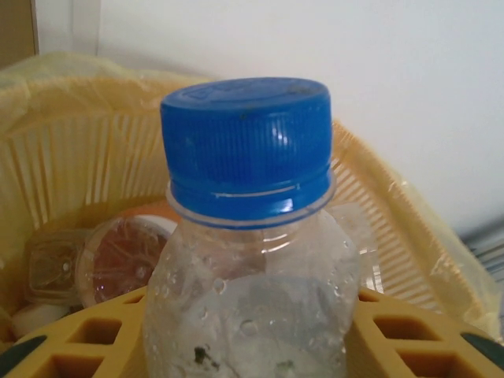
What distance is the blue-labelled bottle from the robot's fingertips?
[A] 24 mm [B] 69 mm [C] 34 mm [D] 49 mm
[C] 34 mm
